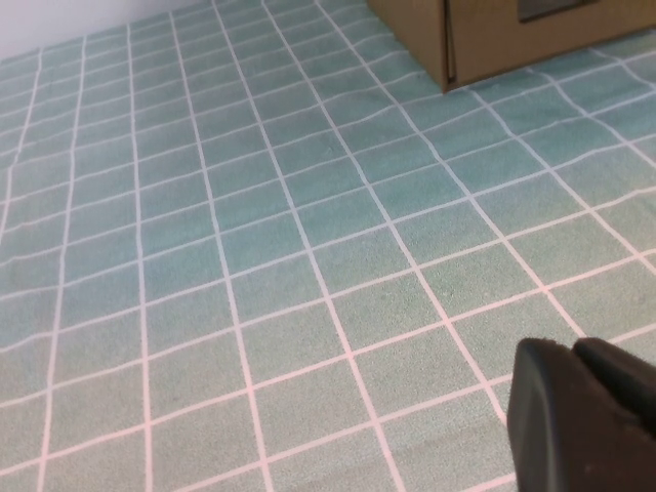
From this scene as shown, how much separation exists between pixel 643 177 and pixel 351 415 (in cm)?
20.2

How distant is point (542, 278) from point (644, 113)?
14.8cm

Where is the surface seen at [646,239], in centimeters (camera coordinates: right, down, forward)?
(15.4, -0.7, 29.7)

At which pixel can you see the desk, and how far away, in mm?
(255, 256), 343 mm

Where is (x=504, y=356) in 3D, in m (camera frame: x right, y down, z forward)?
(0.078, 0.043, 0.265)

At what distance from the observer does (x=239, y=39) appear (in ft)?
1.859

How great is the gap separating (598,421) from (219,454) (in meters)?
0.200

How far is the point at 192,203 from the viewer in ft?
1.287

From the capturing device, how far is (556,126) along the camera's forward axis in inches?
14.78

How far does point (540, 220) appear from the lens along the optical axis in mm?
321

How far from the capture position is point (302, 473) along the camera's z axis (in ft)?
0.799

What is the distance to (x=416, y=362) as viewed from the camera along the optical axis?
0.890 ft

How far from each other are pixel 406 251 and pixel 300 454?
0.122 meters

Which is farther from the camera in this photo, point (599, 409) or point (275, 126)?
point (275, 126)

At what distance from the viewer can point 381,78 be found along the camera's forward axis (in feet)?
1.518

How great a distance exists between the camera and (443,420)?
0.248m

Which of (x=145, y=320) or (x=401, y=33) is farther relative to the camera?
(x=401, y=33)

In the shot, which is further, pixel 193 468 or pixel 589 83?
pixel 589 83
